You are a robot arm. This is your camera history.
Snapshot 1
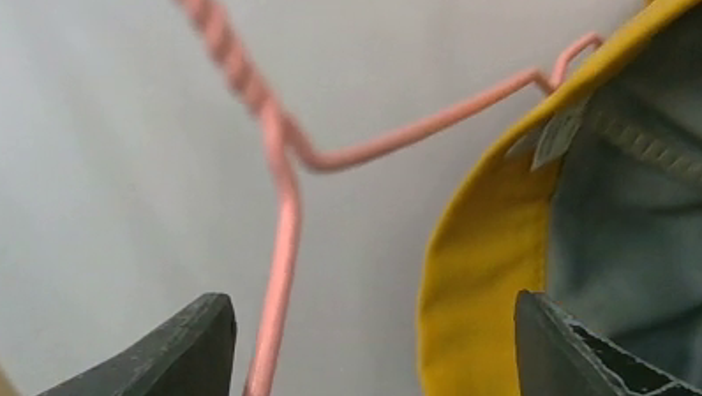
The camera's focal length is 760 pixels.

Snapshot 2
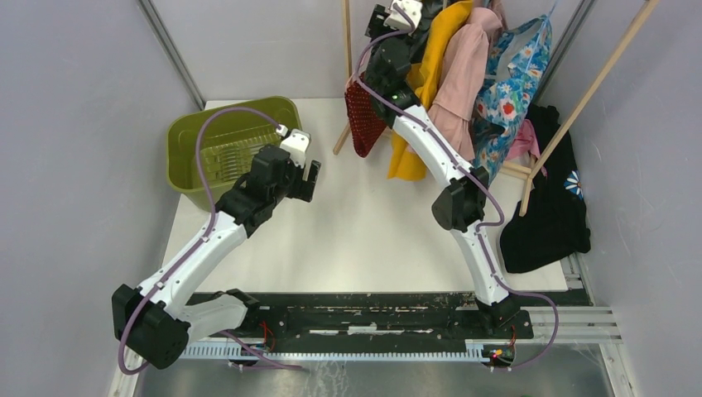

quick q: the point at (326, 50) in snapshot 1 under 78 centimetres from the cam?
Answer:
Yes
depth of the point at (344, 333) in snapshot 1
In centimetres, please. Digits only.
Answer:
37.5
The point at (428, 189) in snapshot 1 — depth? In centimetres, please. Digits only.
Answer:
34.5
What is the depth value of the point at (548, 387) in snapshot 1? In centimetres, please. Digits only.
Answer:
11.6
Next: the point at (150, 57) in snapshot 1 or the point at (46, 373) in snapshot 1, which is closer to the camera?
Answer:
point at (150, 57) in snapshot 1
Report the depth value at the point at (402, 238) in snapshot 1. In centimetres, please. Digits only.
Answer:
35.5
